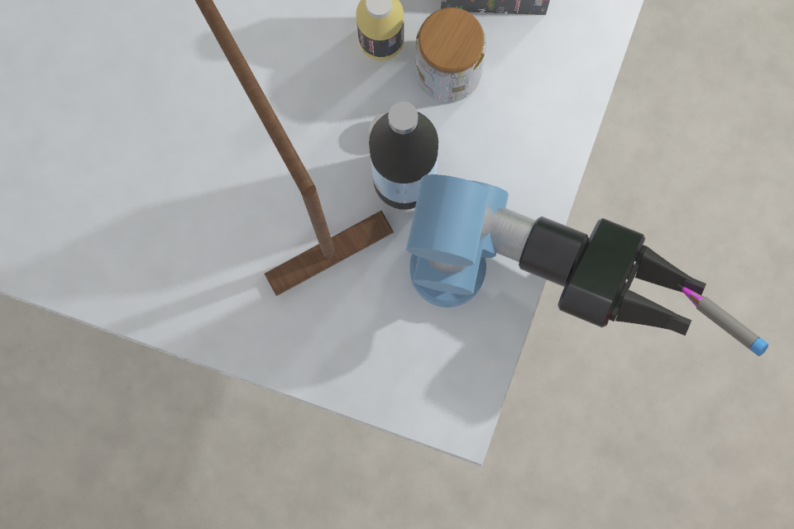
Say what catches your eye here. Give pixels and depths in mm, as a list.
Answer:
- bottle (380, 28): 1744 mm

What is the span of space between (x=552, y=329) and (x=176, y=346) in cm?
86.2

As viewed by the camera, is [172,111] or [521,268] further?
[172,111]

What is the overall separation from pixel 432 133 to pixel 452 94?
18.7 cm

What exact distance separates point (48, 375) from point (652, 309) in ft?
3.90

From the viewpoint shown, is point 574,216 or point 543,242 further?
point 574,216

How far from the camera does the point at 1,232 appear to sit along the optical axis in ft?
5.97

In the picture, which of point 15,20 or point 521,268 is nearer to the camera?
point 521,268

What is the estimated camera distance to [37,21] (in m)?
1.86

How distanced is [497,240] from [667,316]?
0.21 m

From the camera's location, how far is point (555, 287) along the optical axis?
8.184 ft

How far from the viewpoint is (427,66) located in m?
1.73

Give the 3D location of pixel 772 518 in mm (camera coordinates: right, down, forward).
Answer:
(606, 411, 2432)

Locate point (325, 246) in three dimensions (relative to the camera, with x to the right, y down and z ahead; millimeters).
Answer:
(-82, -20, 1716)

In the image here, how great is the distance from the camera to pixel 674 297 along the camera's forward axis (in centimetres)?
249.0

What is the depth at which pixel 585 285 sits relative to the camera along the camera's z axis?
1.67 m

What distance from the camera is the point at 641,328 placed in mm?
2482

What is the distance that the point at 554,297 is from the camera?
249.2 cm
